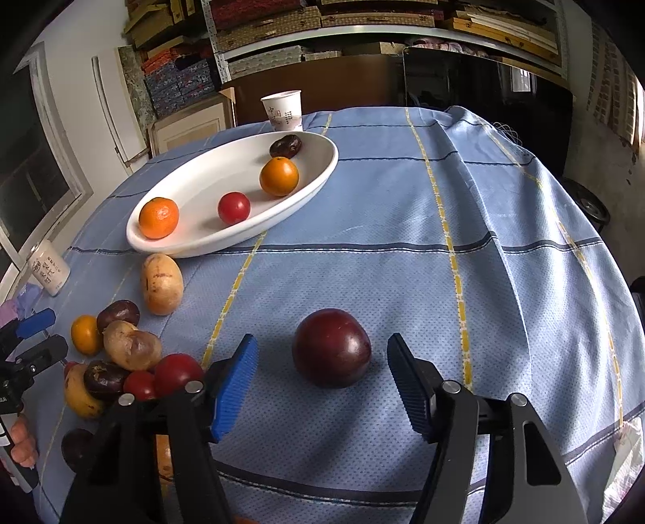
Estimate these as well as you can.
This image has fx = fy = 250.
Can I get the width of the dark red plum @ column 331, row 353? Report lengths in centimetres. Reply in plain English. The true width of the dark red plum @ column 331, row 353 is 3.9 centimeters.
I need to know which is nearer the camera, the paper cup @ column 282, row 110 or the white oval plate @ column 194, row 181. Reply in plain English. Of the white oval plate @ column 194, row 181 and the paper cup @ column 282, row 110, the one nearer the lens is the white oval plate.
